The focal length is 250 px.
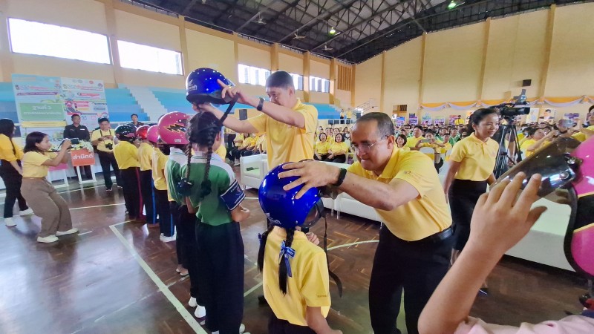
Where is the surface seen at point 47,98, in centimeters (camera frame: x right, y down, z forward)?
(-694, -191, 684)

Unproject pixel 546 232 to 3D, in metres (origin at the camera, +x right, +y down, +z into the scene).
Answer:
(2.55, 0.67, 2.52)

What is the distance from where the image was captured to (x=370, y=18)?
1608cm

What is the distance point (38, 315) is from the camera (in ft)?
7.22

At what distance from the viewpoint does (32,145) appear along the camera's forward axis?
3.30 meters

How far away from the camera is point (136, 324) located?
6.81ft

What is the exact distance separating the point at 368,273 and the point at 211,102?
237cm

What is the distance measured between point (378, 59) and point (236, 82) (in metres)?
13.0

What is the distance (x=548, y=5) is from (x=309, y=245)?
21032 mm

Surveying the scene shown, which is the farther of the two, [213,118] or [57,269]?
[57,269]

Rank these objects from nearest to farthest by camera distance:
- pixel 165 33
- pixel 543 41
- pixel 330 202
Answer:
1. pixel 330 202
2. pixel 165 33
3. pixel 543 41

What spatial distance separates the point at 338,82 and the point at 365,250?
20916mm

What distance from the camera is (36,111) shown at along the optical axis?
6.67m

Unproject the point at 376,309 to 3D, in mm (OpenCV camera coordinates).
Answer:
(497, 899, 1550)

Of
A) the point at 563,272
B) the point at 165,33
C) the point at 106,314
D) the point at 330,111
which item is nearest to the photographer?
the point at 106,314

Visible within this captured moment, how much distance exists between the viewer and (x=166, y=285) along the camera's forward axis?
2582 mm

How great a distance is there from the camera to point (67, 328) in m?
2.05

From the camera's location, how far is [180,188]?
151cm

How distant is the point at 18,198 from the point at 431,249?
21.7 ft

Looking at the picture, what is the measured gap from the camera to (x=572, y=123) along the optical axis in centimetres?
496

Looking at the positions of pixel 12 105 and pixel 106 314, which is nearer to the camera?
pixel 106 314

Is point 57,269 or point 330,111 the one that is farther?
point 330,111

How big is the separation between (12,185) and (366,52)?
23363 mm
